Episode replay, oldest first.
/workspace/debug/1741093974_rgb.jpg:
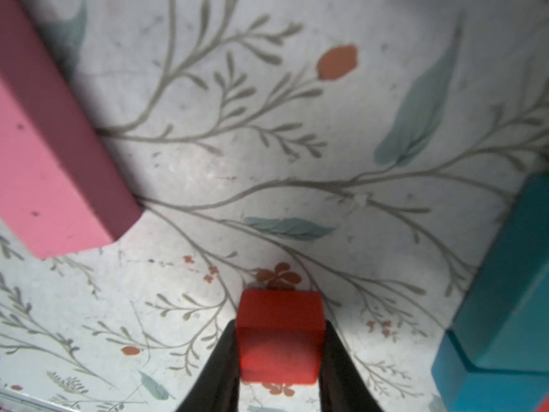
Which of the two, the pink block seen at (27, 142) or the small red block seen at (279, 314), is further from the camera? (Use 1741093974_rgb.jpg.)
the small red block
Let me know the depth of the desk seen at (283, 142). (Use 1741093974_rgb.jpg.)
62 mm
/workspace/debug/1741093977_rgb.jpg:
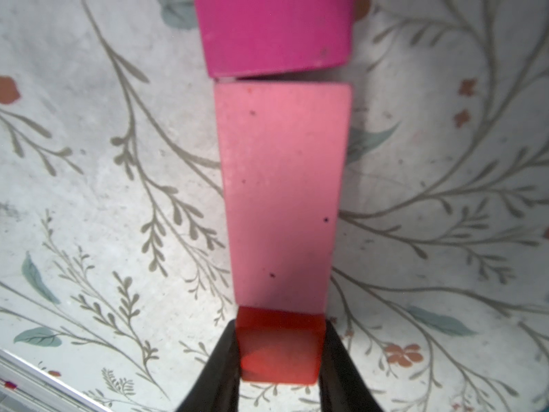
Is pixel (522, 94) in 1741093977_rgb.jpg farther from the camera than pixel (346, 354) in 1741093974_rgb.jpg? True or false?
false
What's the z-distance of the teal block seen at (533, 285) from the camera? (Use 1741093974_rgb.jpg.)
58 mm
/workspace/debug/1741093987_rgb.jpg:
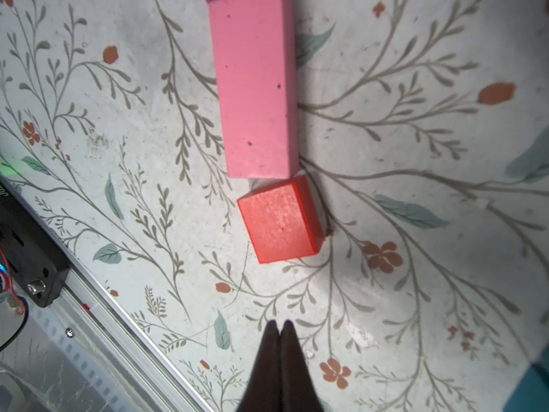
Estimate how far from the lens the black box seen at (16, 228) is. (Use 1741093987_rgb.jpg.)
190 mm
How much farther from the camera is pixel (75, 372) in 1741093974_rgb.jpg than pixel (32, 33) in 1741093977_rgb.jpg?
74 mm
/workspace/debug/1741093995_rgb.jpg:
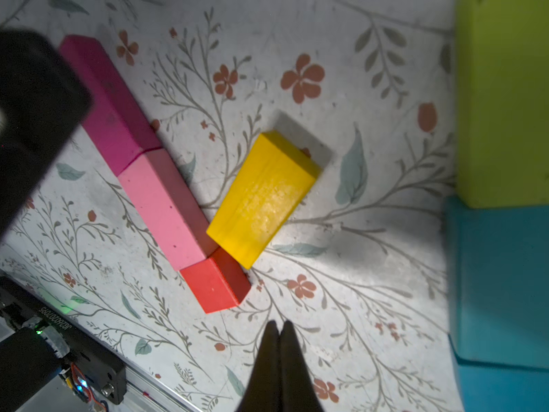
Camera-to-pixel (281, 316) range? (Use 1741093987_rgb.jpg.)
131 mm
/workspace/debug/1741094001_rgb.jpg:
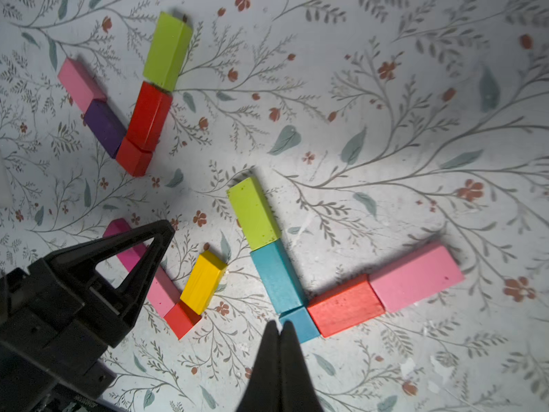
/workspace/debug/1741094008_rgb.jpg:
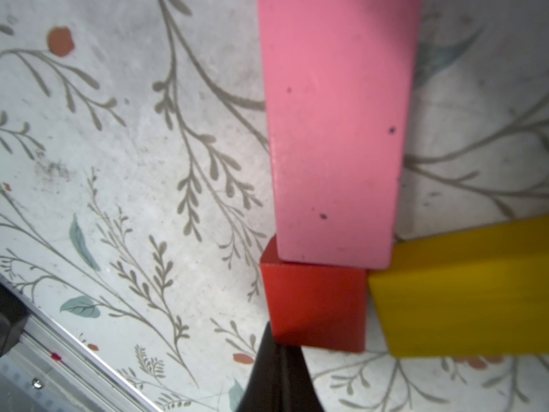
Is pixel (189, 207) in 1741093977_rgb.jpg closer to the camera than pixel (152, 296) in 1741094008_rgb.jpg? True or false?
true
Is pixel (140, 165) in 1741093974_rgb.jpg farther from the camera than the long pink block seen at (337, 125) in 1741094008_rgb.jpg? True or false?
true
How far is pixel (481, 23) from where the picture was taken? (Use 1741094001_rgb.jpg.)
154 mm
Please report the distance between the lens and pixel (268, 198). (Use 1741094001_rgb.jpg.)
224 mm
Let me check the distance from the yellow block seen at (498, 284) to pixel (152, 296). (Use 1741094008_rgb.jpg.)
125 mm
